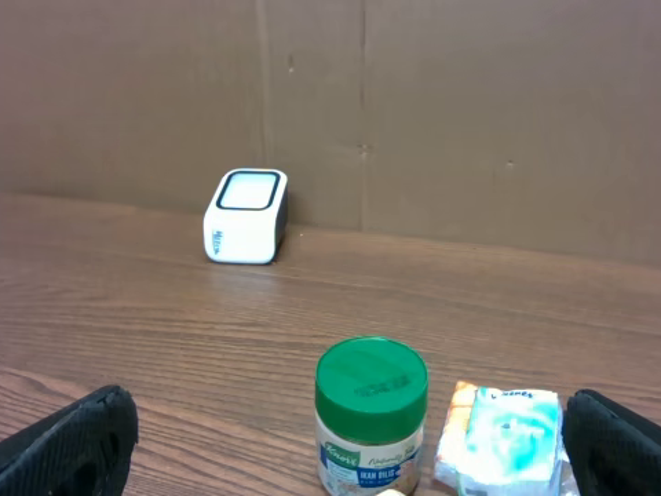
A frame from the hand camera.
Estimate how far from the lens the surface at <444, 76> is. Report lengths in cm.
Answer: 53.5 centimetres
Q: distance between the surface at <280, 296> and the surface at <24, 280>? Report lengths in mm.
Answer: 307 millimetres
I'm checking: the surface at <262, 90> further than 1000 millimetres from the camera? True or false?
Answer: False
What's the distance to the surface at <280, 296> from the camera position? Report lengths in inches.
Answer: 19.4 inches
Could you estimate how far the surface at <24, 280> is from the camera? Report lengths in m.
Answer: 0.537 metres
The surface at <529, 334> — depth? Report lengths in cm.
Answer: 41.9 centimetres
